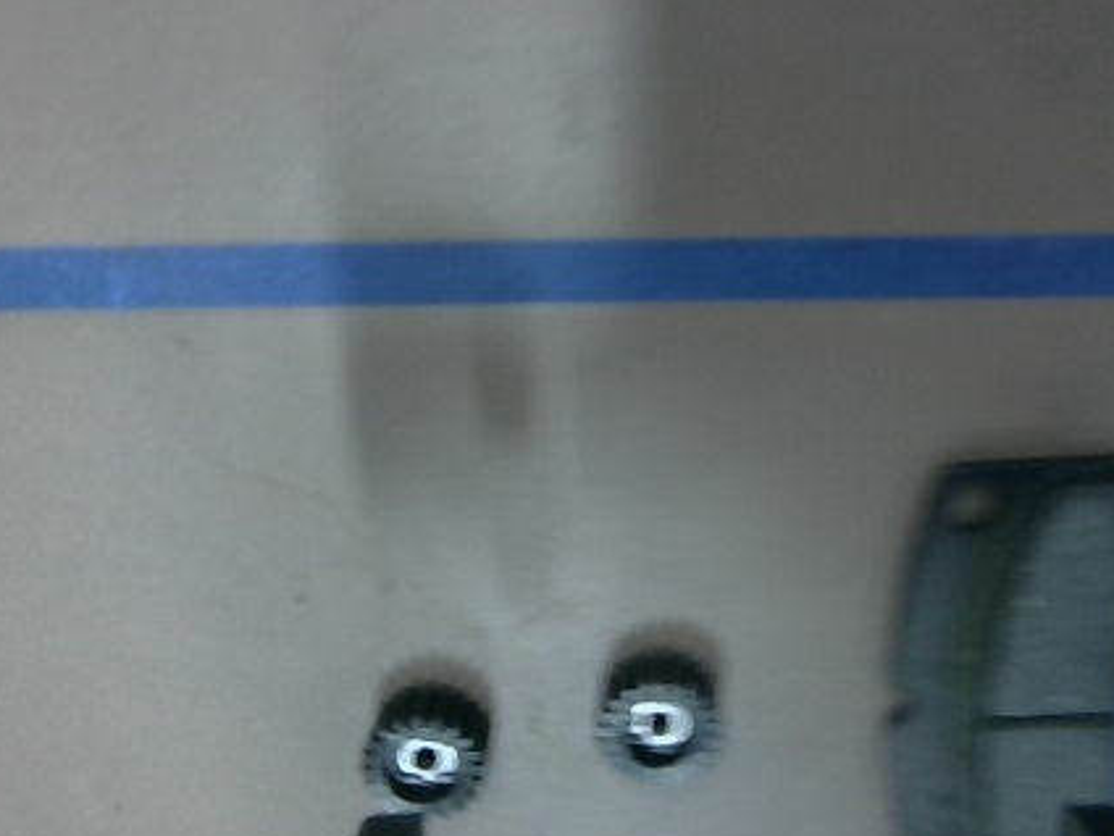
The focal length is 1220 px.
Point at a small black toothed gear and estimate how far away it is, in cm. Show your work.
Position in the image: (429, 745)
Edges: (425, 684), (425, 811)
Size in pixels = 811 - 684 = 127 px
Physical size: about 2.4 cm
Depth = focal length * physical size / size in pixels = 1220 * 2.4 / 127 = 23.1 cm
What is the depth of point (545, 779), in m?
0.228
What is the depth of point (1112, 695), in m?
0.208
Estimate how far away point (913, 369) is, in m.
0.201
